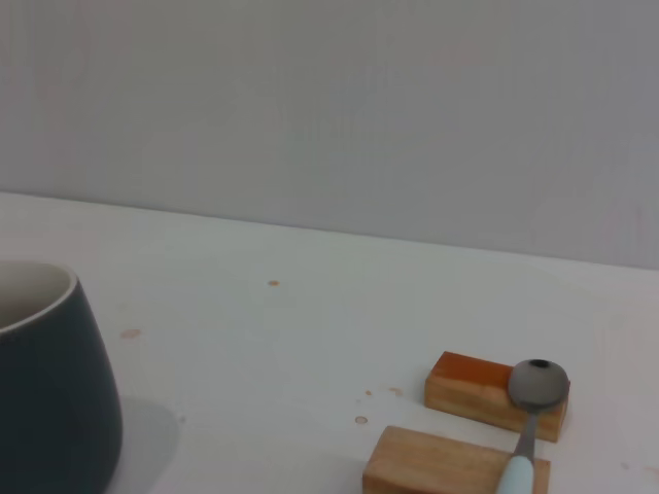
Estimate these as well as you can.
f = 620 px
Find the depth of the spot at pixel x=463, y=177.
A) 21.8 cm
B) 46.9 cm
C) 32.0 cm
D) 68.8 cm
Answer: B
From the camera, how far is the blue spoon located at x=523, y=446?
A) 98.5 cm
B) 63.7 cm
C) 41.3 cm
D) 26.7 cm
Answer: D
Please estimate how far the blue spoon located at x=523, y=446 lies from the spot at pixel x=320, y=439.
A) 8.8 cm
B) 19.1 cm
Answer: A
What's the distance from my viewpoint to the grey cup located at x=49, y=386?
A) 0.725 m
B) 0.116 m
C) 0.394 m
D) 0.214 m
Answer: D
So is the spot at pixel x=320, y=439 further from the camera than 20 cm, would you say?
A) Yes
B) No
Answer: A
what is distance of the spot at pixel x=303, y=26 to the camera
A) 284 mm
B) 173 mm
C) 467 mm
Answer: C
